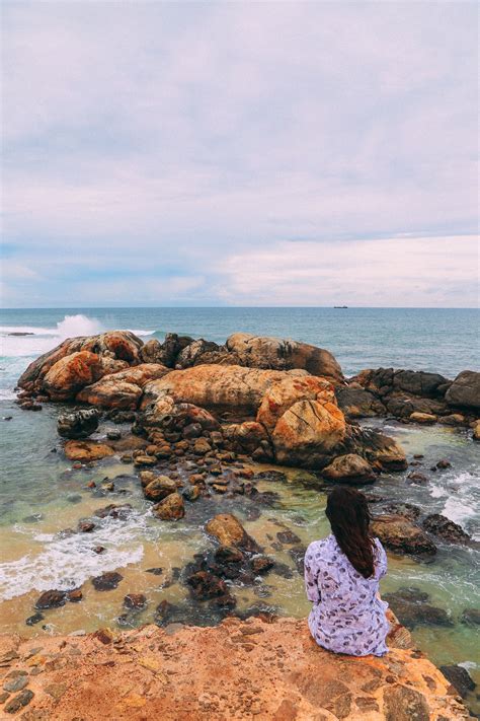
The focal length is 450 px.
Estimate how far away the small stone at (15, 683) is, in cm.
507.4
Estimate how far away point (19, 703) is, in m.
4.77
